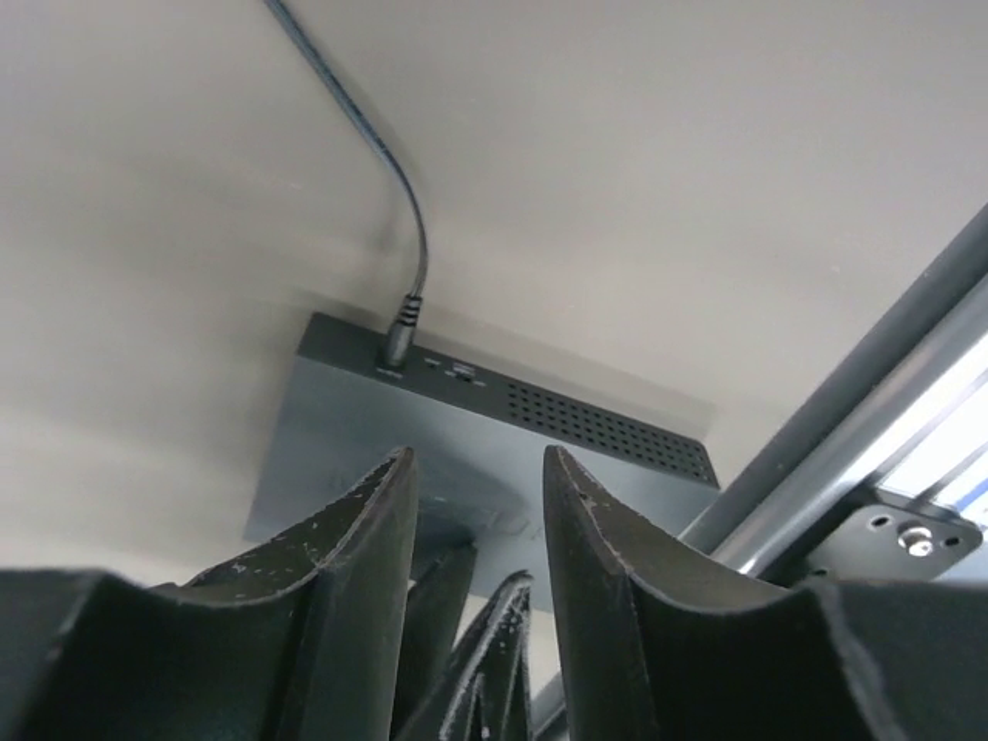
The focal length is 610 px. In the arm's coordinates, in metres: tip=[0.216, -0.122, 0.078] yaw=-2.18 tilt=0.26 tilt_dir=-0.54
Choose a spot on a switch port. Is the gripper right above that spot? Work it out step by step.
Switch port: at (394, 368)
Where the gripper would land: (485, 317)
Offset right in the picture ~ -0.030 m
Offset up in the picture ~ -0.010 m
Picture right, in the arm's axes = (cos(yaw), sin(yaw)) = (cos(-2.18), sin(-2.18)) = (-0.572, -0.820)
Picture up, in the arm's axes = (-sin(yaw), cos(yaw)) = (0.820, -0.572)
Move = offset right * picture right + offset up * picture up = -0.030 * (-0.572, -0.820) + (-0.010) * (0.820, -0.572) = (0.009, 0.030) m
Target = tip + move = (0.216, -0.122) + (0.009, 0.030) = (0.225, -0.092) m
Length of the move = sqrt(0.009**2 + 0.030**2) = 0.031 m
Lined up (within 0.02 m)? 0.031 >= 0.02, so no
